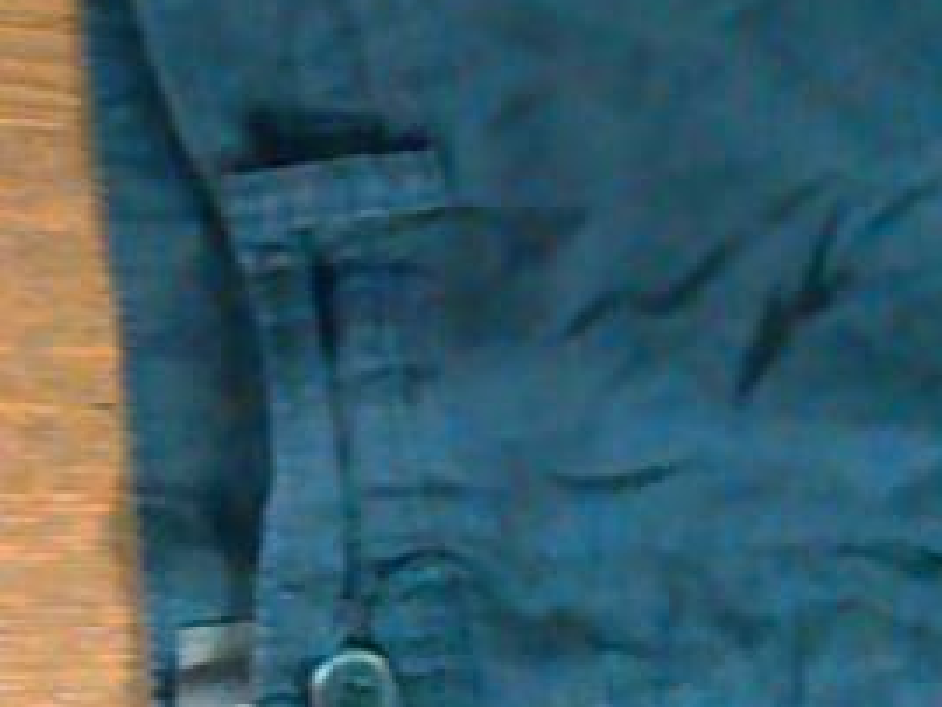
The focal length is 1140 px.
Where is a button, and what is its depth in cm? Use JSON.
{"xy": [355, 684], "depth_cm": 21.9}
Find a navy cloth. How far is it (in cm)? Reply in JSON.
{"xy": [831, 71], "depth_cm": 24.8}
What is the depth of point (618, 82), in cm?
24.1
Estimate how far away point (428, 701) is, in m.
0.221
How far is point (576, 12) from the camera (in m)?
0.240
